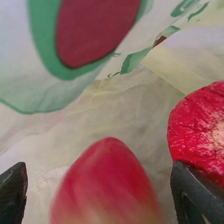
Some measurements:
alignment offset from the tool axis to the red fruit at <107, 187>: 0.4 centimeters right and 1.5 centimeters down
alignment offset from the tool axis to the red apple at <223, 129>: 5.3 centimeters right and 2.2 centimeters up
the red apple at <223, 129> depth (from camera): 8.8 centimeters
the red fruit at <107, 187> forward offset from fingertips along the gripper's pointing direction: 0.5 centimeters
